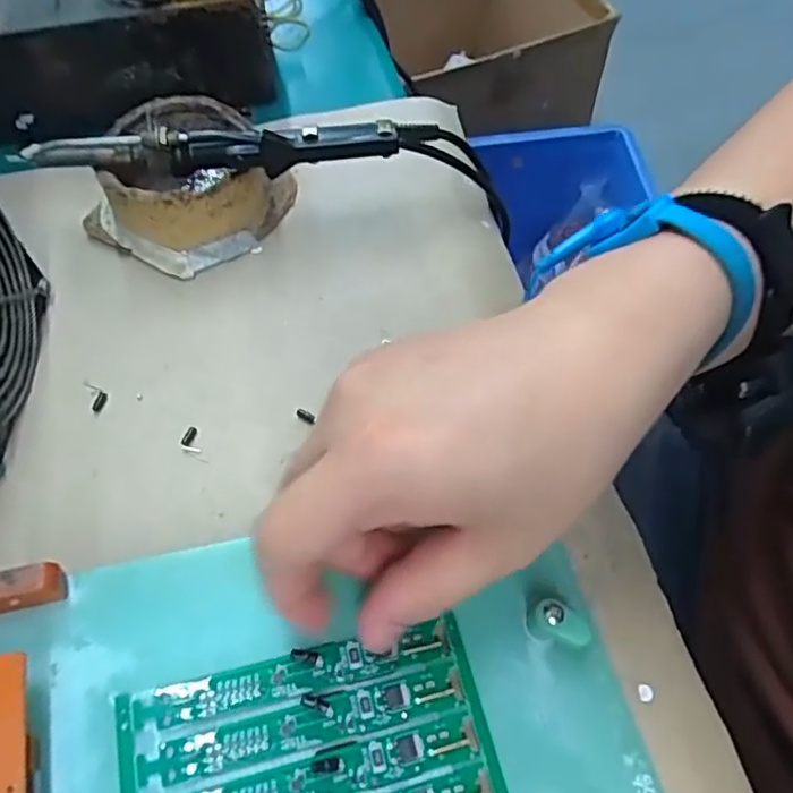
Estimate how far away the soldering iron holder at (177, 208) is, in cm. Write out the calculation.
Opposite edges: (109, 131), (285, 217)
True size across the view ≈ 10.6 cm
Size in pixels = sqrt((285 - 109)^2 + (217 - 131)^2) = 196 px
Focal length ≈ 690 px
Depth = focal length * true size / size in pixels = 690 * 10.6 / 196 = 37.3 cm
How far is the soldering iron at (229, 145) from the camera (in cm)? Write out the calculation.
Opposite edges: (18, 153), (440, 137)
True size across the view ≈ 21.0 cm
Size in pixels = sqrt((440 - 18)^2 + (153 - 137)^2) = 422 px
Depth = focal length * true size / size in pixels = 690 * 21.0 / 422 = 34.3 cm
